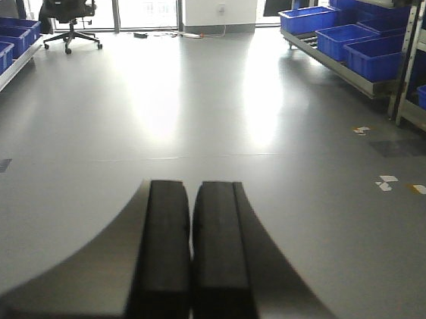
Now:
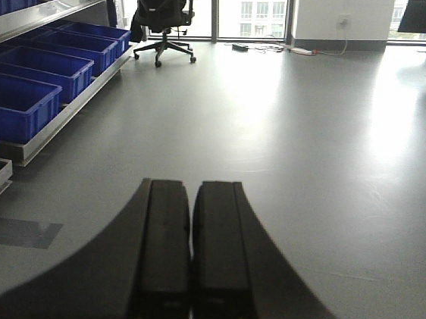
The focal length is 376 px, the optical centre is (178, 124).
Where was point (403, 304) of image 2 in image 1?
[358, 261]
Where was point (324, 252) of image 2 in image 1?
[289, 221]
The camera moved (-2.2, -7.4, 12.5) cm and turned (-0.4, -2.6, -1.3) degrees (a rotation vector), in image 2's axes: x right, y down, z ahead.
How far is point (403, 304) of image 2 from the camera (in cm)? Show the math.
Same point in image 1: (358, 261)
Lens distortion: small
With the camera's turn undone = (358, 261) rotated by (0.4, 2.6, 1.3) degrees = (376, 265)
Shift in y = 265 - 304 = -39 px
Pixels from centre = 265 - 124 = 141 px
Depth = (focal length * move down - pixels from centre * move ahead) / shift = (376 * (-7.4) - 141 * 12.5) / (-39) = (-2782.4 - 1762.5) / (-39) = -4544.9 / (-39) = 116.5 cm
